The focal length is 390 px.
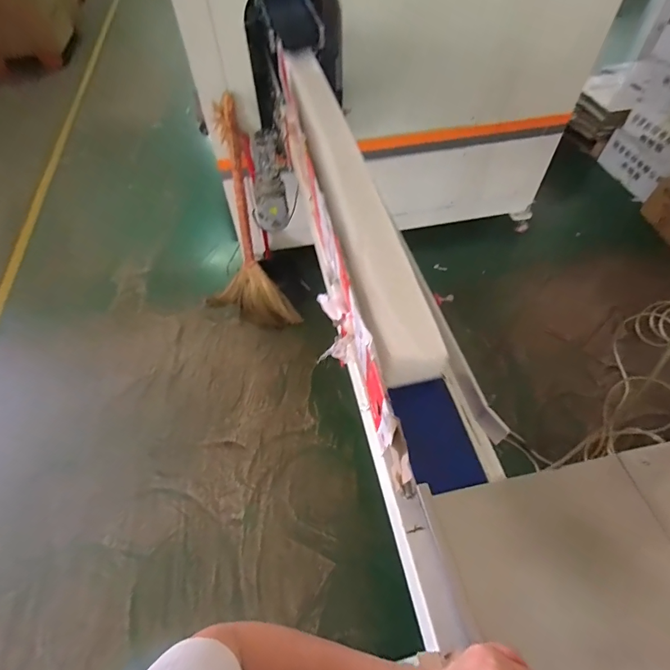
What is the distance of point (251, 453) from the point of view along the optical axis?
1419 mm

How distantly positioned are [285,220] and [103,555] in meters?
1.27

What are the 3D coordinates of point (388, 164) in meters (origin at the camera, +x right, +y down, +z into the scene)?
(0.232, -0.743, 1.716)

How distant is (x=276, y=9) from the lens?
126.7 centimetres

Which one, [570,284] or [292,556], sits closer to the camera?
[292,556]

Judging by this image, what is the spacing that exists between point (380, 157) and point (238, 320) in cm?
94.2

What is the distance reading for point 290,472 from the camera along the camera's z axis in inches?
54.47

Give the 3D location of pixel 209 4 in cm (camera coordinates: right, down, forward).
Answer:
(-36.0, -94.5, 112.4)

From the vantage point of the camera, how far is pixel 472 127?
5.426 ft

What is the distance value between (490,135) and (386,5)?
0.67 m

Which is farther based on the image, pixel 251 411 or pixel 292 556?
pixel 251 411

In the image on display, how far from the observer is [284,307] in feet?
5.68

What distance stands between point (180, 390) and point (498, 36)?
72.84 inches

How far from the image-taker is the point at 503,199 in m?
1.94

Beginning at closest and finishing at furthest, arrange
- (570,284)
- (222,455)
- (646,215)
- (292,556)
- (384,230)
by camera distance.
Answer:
1. (384,230)
2. (292,556)
3. (222,455)
4. (570,284)
5. (646,215)

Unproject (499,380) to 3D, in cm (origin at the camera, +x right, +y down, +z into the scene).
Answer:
(68.8, 18.9, 163.7)

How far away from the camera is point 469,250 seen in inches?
79.39

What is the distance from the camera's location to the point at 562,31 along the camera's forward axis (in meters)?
1.46

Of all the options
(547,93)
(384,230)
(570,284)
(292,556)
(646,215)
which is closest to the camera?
(384,230)

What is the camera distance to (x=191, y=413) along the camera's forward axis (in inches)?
60.87

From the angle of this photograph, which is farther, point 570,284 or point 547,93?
point 570,284

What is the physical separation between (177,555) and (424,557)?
1.04 m

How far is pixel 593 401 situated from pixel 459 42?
4.795 feet
